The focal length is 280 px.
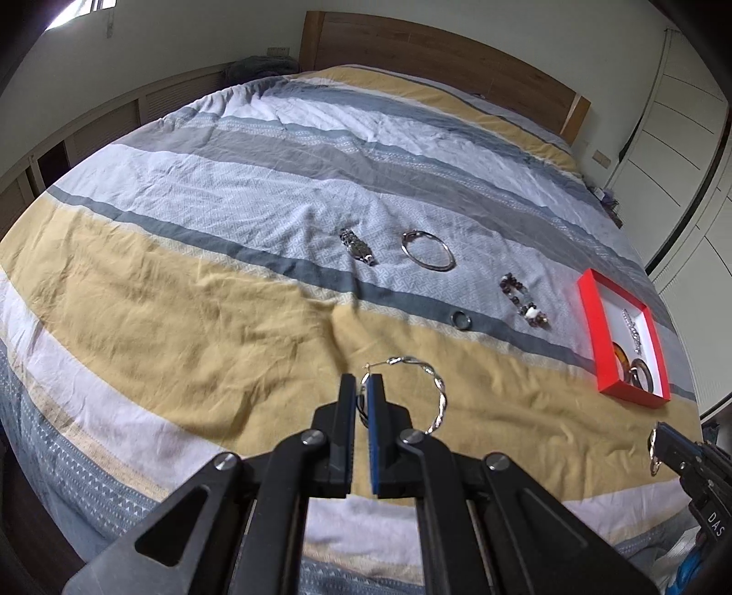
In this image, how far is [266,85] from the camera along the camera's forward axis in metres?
0.847

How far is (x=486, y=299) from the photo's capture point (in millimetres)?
302

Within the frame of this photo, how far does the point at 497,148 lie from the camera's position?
80.8 centimetres

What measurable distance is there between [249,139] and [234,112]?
262 millimetres

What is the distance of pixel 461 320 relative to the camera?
0.276 metres

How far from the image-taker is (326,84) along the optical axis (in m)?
0.972

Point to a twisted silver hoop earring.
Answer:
(435, 389)

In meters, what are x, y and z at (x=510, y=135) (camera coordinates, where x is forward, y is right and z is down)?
(1.038, 0.721, -0.838)

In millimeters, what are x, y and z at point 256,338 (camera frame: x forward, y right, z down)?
(221, -87, 25)

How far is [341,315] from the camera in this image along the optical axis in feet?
0.829

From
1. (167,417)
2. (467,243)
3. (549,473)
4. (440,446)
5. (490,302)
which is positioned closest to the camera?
(440,446)

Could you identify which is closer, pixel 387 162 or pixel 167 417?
pixel 167 417

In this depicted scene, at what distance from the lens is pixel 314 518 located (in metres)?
0.147

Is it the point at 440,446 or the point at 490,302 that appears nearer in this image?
the point at 440,446

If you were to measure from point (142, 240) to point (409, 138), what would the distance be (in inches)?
25.24

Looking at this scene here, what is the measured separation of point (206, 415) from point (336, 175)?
1.240 ft

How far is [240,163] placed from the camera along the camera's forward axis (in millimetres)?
395

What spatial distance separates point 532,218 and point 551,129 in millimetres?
1490
